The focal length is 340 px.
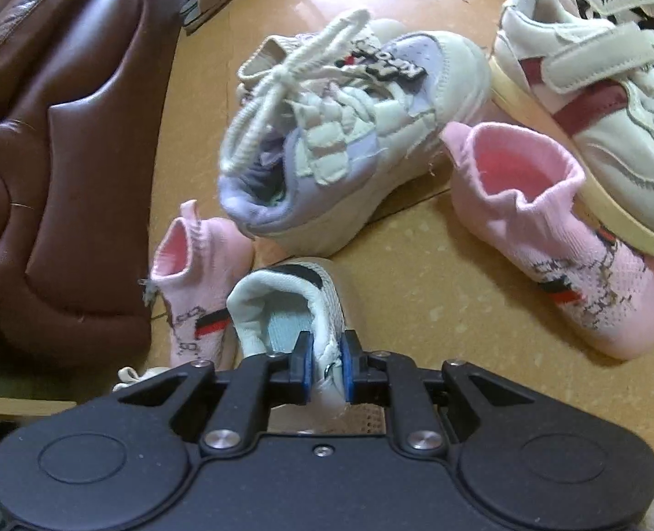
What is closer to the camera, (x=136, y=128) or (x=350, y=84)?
(x=350, y=84)

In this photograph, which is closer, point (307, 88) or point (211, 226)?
point (307, 88)

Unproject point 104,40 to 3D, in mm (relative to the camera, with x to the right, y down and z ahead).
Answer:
(-330, -335, 351)

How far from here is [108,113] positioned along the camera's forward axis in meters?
0.345

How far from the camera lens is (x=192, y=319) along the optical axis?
0.749 ft

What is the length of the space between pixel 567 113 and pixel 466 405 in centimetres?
13.1

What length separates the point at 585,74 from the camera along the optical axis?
9.6 cm

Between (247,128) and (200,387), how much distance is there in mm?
123

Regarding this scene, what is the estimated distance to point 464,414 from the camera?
69 millimetres

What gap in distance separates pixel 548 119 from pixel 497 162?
0.125 feet

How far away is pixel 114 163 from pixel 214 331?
0.262 m

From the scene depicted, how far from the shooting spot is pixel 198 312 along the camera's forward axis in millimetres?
227

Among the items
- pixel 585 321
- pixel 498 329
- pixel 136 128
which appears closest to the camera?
pixel 585 321

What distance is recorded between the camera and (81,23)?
12.21 inches

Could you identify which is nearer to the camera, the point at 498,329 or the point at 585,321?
the point at 585,321

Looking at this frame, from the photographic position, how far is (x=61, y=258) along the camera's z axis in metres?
0.253

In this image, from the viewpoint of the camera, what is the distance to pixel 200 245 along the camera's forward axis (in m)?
0.222

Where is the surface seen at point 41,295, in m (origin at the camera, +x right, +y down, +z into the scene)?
(-0.251, 0.027, 0.227)

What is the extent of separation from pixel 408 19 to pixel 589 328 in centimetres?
27.4

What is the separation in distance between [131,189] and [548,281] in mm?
412

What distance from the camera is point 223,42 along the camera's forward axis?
394 mm

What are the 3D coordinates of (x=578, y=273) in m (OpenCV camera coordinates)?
(0.104, 0.003, 0.115)

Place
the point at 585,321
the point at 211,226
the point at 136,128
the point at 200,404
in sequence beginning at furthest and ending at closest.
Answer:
1. the point at 136,128
2. the point at 211,226
3. the point at 585,321
4. the point at 200,404
